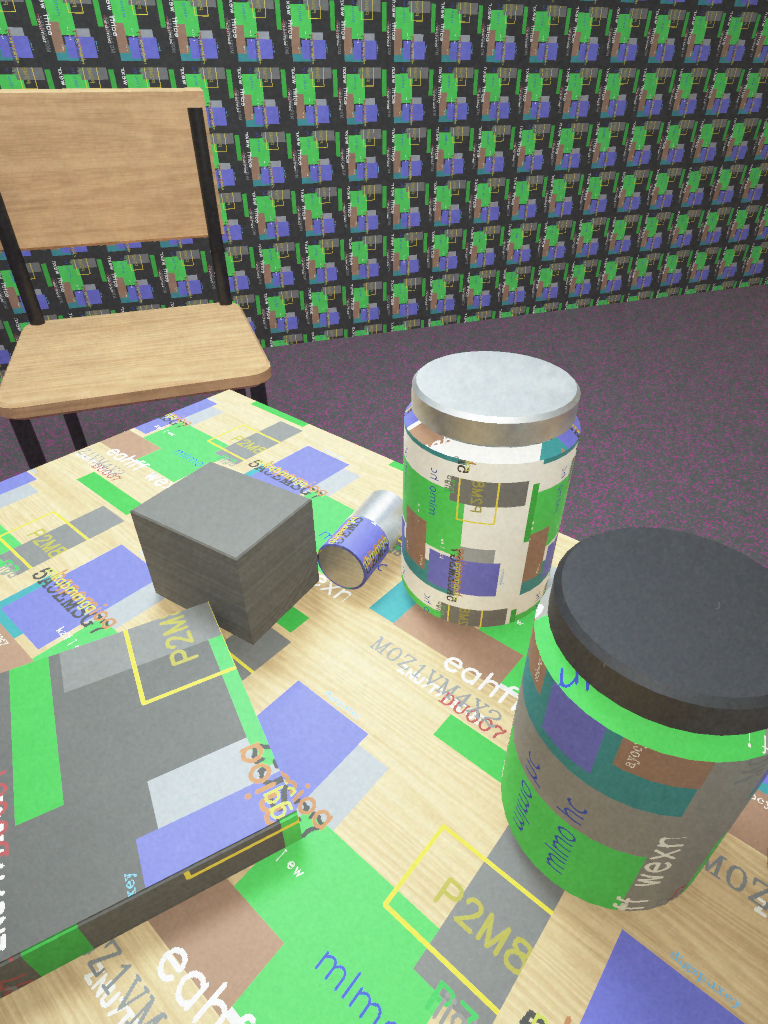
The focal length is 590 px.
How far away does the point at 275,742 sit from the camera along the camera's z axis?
27.0 cm

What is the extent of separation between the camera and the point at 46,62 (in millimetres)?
1681

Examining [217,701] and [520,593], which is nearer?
[217,701]

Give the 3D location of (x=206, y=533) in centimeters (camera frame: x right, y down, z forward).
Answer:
(-8.9, 1.1, 29.6)

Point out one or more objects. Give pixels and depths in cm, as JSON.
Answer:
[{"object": "jar", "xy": [639, 714], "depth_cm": 15.6}, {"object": "battery", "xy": [362, 540], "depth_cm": 33.9}]

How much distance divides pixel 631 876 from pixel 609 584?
100mm

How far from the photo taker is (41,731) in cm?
25.2

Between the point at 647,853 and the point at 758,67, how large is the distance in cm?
324.7

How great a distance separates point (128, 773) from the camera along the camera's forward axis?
9.33 inches

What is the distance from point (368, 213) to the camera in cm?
220.1

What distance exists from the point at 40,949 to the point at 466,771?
164mm

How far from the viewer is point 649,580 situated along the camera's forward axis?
0.180 meters

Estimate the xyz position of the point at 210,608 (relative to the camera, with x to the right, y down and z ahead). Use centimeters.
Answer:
(-9.1, 5.1, 31.1)

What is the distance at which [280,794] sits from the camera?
0.230 metres

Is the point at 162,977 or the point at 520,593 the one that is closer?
the point at 162,977

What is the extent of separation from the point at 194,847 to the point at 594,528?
1.321 metres

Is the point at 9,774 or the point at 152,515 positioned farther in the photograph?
the point at 152,515

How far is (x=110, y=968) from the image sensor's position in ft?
0.662
